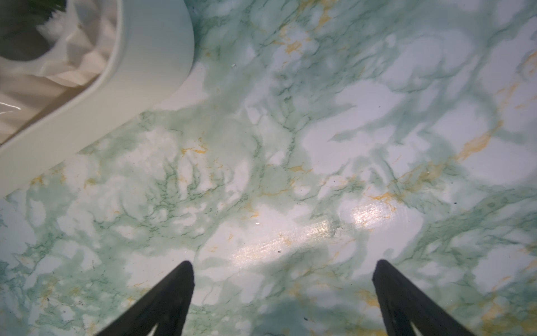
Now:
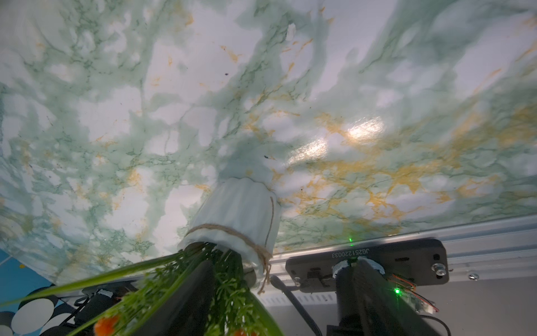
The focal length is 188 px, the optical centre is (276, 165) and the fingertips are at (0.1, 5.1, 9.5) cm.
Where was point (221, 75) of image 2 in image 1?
[274, 252]
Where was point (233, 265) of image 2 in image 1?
out of view
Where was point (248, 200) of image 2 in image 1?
out of view
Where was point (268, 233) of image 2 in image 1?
out of view
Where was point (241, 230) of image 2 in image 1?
out of view
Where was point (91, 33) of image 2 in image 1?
[167, 211]
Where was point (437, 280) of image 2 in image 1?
out of view
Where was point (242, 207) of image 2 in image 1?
out of view
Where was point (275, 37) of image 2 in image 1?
[325, 234]
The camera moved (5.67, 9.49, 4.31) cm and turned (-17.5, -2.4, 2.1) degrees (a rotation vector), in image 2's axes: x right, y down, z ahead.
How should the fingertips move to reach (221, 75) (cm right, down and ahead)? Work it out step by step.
In image 1: (274, 252)
Lens distortion: small, but non-square pixels can throw off triangulation
Depth by eye ≈ 16.5 cm
Right of the camera ≈ -4.8 cm
Down from the camera ≈ -7.4 cm
Offset = (right, down, depth) − fingertips = (-4.8, -7.4, 16.5) − (0.1, 5.1, 9.5) = (-4.9, -12.5, 7.0) cm
Between the fingers? no
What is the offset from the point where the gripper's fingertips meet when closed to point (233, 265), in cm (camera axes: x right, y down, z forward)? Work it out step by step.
In image 1: out of view, so can't triangulate
Depth by eye ≈ 14.7 cm
Right of the camera ≈ -3.4 cm
Down from the camera ≈ 7.3 cm
Offset = (right, down, depth) − fingertips = (-3.4, 7.3, 14.7) − (0.1, 5.1, 9.5) = (-3.5, 2.2, 5.2) cm
Between the fingers? no
